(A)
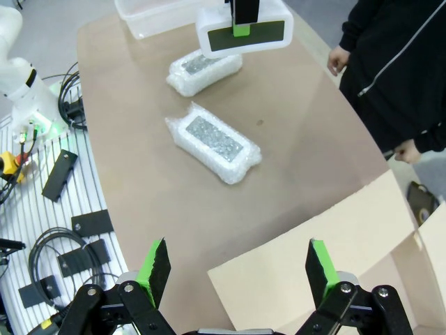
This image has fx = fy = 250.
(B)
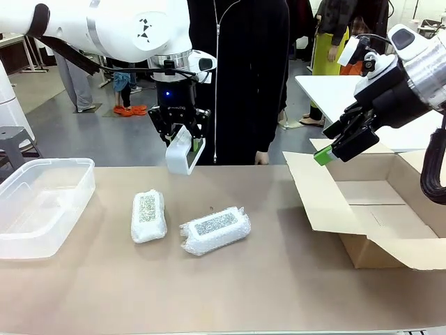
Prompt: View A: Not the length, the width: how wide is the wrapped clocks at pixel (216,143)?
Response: 8.2 centimeters.

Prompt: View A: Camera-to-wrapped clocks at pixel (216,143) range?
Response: 45.2 centimeters.

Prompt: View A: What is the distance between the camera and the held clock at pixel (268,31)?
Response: 30.9 centimeters.

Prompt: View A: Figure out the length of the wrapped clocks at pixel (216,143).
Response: 15.7 centimeters.

